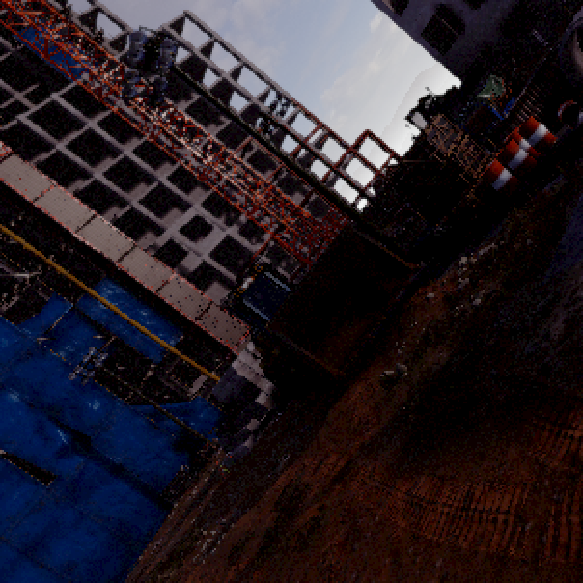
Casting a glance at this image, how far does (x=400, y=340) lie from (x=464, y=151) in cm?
559

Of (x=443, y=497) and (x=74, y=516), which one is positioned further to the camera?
(x=74, y=516)

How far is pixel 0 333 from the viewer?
5143 cm

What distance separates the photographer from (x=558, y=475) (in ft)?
16.1

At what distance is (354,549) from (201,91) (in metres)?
16.9

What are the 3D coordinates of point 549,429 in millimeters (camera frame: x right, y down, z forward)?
(2509, 1347, 5569)

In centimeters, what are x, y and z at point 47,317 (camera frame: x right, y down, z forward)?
(-1847, 232, 5296)

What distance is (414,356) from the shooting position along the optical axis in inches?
481

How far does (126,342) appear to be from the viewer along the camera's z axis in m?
54.0

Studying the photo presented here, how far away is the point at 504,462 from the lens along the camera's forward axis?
602 centimetres

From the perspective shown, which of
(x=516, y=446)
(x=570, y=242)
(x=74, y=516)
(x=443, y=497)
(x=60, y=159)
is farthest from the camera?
(x=60, y=159)

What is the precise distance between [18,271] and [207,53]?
35307mm

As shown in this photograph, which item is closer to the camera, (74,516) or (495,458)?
(495,458)

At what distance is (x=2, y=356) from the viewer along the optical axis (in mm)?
50710

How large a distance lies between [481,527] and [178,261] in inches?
2422

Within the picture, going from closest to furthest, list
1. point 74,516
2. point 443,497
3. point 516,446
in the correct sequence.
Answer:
1. point 516,446
2. point 443,497
3. point 74,516

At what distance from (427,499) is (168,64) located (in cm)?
1769

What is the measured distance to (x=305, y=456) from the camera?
15.6 meters

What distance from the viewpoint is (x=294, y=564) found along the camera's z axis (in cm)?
990

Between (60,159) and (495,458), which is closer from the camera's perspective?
(495,458)

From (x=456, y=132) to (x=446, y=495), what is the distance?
12.2 metres

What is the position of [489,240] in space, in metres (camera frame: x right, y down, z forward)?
(4.67, -1.17, 13.89)

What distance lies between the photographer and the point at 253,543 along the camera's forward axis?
45.6 ft
